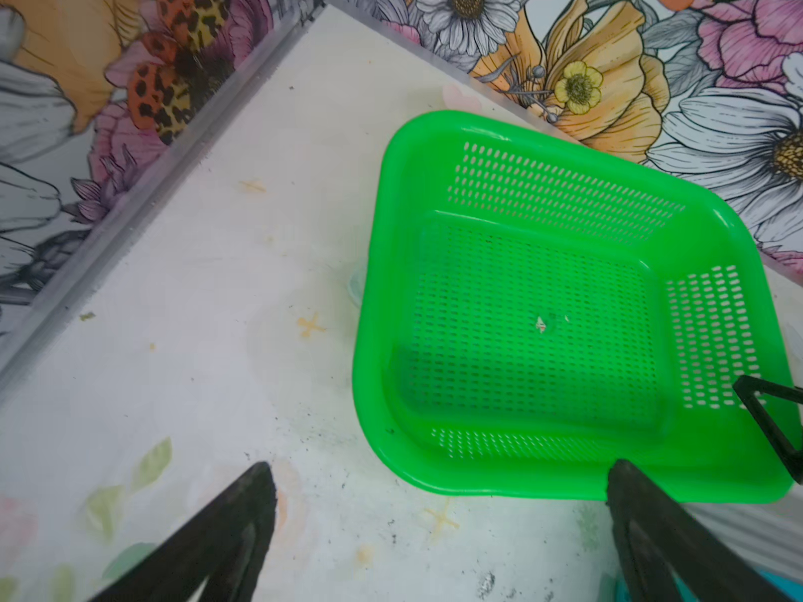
Which vertical edge of the frame is not the closest one to the printed butterfly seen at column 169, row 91, right or left?
Answer: Right
Suppose a toy car drives from the green basket seen at column 570, row 318 straight to the photo's left side. Does it have to cross the middle of the photo?
Answer: Yes
In a horizontally flipped print of this photo, which half, right or left, should you tell a friend to check for the printed butterfly?
Answer: Right
